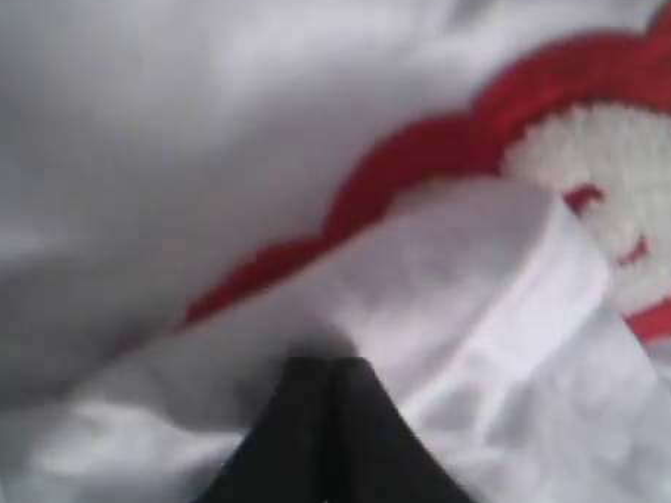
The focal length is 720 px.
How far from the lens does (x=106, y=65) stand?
10.8 cm

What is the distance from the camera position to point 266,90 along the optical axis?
11.8 centimetres

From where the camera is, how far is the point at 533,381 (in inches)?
5.74

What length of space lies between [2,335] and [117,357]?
0.018m

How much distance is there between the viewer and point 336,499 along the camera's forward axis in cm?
10.0

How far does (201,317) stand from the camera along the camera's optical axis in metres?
0.125

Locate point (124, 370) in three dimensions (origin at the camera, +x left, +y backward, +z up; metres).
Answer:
(0.034, -0.118, -0.019)

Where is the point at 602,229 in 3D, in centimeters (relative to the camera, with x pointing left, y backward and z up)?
(-5.2, -14.3, 0.4)

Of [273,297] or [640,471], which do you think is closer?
[273,297]

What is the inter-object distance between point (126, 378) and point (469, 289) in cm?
5.9

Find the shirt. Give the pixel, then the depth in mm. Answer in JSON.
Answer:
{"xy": [475, 269], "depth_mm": 126}

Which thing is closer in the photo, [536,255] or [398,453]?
[398,453]

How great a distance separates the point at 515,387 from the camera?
0.467ft

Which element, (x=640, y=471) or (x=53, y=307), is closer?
(x=53, y=307)

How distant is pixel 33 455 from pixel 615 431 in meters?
0.118

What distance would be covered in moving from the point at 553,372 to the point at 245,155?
77 millimetres

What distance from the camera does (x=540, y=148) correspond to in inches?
5.36

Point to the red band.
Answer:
(446, 165)

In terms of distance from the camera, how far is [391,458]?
0.087 metres
